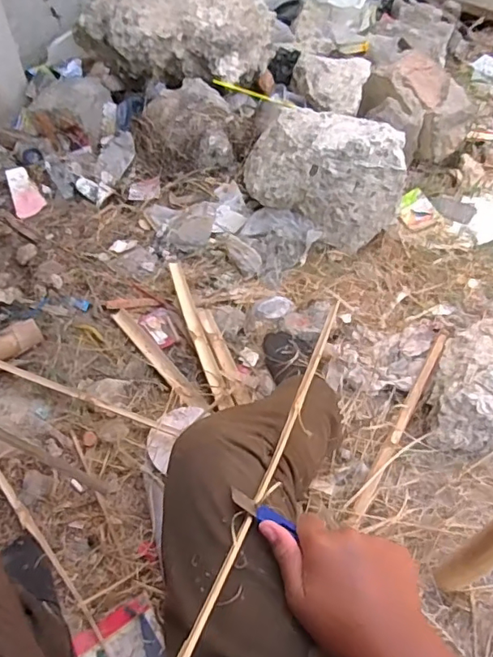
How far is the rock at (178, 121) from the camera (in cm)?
131.2
